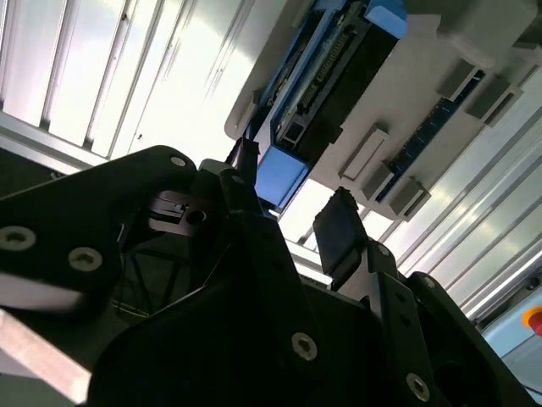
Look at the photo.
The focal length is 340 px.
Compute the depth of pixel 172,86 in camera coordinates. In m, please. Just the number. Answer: 0.293
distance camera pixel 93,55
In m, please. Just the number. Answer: 0.279
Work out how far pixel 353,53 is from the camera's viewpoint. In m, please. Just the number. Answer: 0.139
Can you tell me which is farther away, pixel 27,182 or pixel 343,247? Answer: pixel 27,182
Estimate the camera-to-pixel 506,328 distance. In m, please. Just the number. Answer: 0.410
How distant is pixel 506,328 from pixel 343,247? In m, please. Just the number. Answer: 0.412
